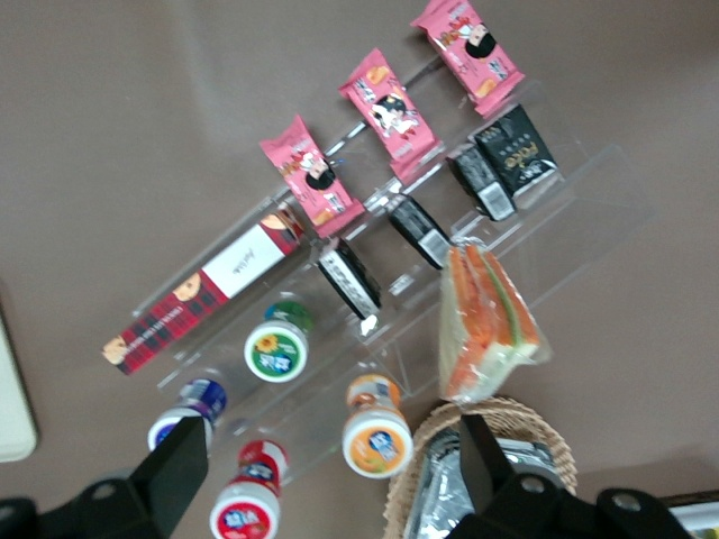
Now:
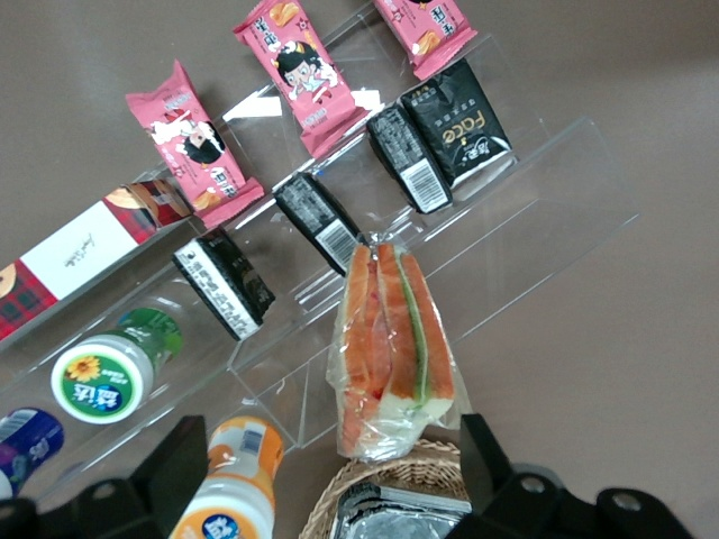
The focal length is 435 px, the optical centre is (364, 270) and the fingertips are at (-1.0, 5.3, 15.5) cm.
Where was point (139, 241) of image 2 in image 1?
[285, 253]
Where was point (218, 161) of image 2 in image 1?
[330, 187]
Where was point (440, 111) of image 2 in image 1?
[503, 144]
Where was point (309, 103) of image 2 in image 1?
[398, 140]
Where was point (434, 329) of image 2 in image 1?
[517, 302]
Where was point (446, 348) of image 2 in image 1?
[527, 313]
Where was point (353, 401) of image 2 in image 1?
[467, 351]
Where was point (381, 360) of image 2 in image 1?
[487, 323]
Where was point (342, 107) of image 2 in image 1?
[422, 141]
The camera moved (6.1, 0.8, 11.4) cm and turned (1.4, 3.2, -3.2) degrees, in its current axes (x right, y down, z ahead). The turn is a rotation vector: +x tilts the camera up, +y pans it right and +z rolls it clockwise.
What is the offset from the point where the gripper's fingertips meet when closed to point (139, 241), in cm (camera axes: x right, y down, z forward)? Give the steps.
Same point in image 1: (285, 253)
Lens distortion: small
With the camera's turn undone = (285, 253) rotated by (-1.4, -3.2, 3.2) degrees = (260, 258)
Disparity in x = 260 - 139 = 121 px
Pixels from centre = 260 - 364 = -104 px
Depth = (focal length × move right - pixels from centre × move ahead) / disparity = (435 × 6.1 - (-104) × 11.4) / 121 = (2653.5 - (-1185.6)) / 121 = 3839.1 / 121 = 31.7 cm
Right of the camera = (x - centre x) × depth / focal length = (139 - 364) × 31.7 / 435 = -16.4 cm
Down from the camera = (y - centre y) × depth / focal length = (241 - 270) × 31.7 / 435 = -2.1 cm
Offset = (right, down, depth) - fingertips = (-16.4, -2.1, 31.7) - (-1.0, 5.3, 15.5) = (-15.4, -7.4, 16.2) cm
Between the fingers? no
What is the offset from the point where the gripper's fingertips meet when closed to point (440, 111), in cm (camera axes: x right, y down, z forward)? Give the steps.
Same point in image 1: (503, 144)
Lens distortion: small
With the camera's turn undone = (503, 144) rotated by (-1.4, -3.2, 3.2) degrees = (482, 164)
Disparity in y = 164 - 111 = 53 px
Pixels from centre = 164 - 270 = -106 px
Depth = (focal length × move down - pixels from centre × move ahead) / disparity = (435 × 0.8 - (-106) × 11.4) / 53 = (348 - (-1208.4)) / 53 = 1556.4 / 53 = 29.4 cm
Right of the camera = (x - centre x) × depth / focal length = (440 - 364) × 29.4 / 435 = 5.1 cm
Down from the camera = (y - centre y) × depth / focal length = (111 - 270) × 29.4 / 435 = -10.7 cm
Offset = (right, down, depth) - fingertips = (5.1, -10.7, 29.4) - (-1.0, 5.3, 15.5) = (6.1, -16.0, 13.9) cm
Between the fingers? no
